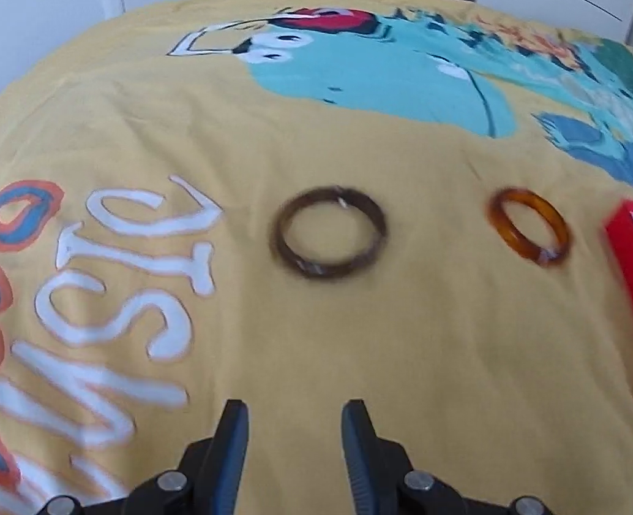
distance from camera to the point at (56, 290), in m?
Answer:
approximately 0.20 m
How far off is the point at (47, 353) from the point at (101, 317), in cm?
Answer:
approximately 4 cm
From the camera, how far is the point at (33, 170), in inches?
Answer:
approximately 11 in
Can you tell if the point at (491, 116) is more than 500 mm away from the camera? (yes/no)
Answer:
no
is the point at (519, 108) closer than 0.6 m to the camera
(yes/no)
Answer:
yes
